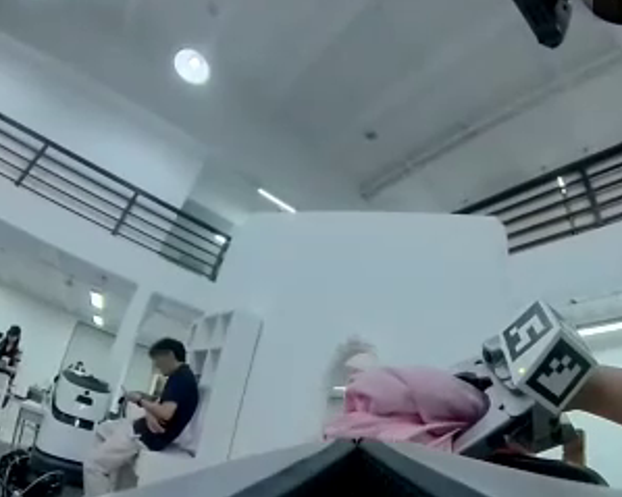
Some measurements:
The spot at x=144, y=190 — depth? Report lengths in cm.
Somewhere near 502cm.
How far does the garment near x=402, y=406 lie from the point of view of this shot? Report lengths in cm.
26cm.
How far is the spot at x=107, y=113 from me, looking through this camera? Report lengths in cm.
Approximately 522cm.
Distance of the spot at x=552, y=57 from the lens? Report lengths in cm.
It's 376cm away.
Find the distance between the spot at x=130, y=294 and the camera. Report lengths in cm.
About 481cm from the camera.
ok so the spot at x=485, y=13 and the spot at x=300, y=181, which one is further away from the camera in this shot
The spot at x=300, y=181, I'd say.
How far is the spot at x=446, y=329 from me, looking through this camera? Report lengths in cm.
Close to 119cm.
